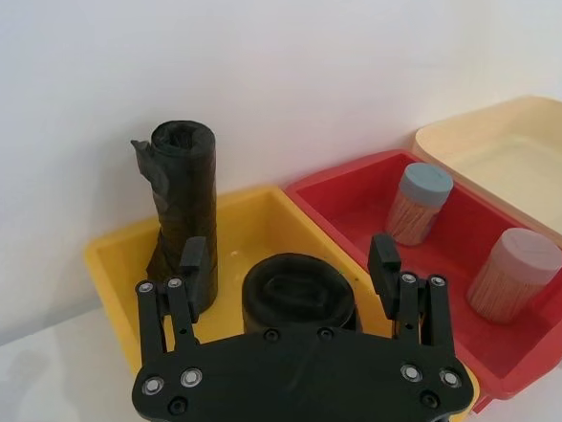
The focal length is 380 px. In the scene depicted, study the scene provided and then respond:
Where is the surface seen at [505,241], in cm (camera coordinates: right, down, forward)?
(19.3, 2.6, 32.3)

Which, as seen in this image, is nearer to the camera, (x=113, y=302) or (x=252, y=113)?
(x=113, y=302)

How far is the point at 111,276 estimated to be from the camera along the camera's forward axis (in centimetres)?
30.0

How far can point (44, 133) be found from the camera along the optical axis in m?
0.230

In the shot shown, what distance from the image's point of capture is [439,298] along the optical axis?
5.72 inches

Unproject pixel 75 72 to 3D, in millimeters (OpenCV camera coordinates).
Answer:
(-121, -82, 219)

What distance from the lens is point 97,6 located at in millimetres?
204

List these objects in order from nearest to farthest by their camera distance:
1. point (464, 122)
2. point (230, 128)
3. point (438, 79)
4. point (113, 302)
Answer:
point (113, 302) < point (230, 128) < point (438, 79) < point (464, 122)

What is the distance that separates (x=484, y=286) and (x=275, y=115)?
248 mm

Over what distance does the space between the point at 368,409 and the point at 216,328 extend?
238 mm

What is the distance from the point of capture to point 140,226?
1.010 feet

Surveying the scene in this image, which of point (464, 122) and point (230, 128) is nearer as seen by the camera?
point (230, 128)

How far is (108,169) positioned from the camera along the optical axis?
0.888 feet

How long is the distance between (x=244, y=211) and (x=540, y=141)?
1.864 feet

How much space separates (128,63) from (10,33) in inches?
2.36

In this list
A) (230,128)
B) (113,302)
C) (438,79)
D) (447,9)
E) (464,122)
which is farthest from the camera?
(464,122)

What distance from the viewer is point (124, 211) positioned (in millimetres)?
299

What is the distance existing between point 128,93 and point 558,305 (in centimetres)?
40.9

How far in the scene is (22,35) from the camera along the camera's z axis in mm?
195

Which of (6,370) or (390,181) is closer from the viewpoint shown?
(6,370)

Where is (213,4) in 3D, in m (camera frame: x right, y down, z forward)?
(-0.044, -0.134, 0.243)

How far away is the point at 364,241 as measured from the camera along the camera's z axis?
1.394 ft

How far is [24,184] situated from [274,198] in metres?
0.203
